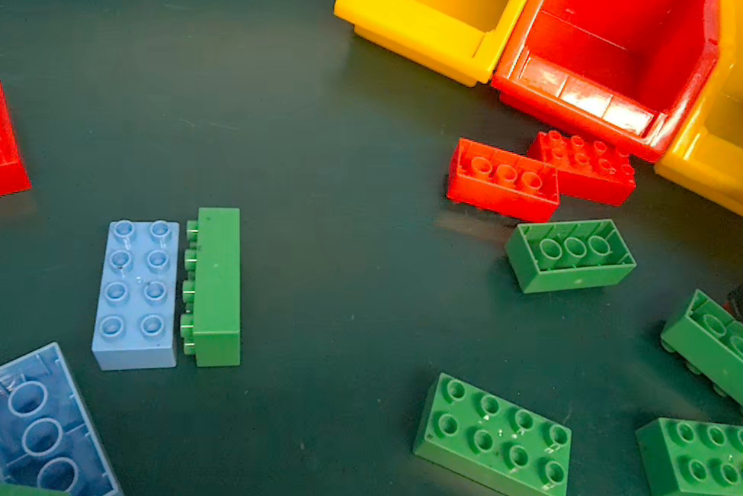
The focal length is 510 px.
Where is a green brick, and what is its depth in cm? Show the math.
Pixel: (485, 437)
Endpoints: (422, 410), (568, 475)
Size in pixels = √((568 − 422)² + (475 − 410)²) = 160 px
True size ≈ 6.6 cm
Depth = focal length × true size / size in pixels = 510 × 6.6 / 160 = 21.0 cm
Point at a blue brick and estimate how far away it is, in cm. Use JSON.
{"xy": [38, 428], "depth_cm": 18.9}
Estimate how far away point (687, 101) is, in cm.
32.4
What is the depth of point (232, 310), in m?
0.216
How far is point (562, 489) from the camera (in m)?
0.217
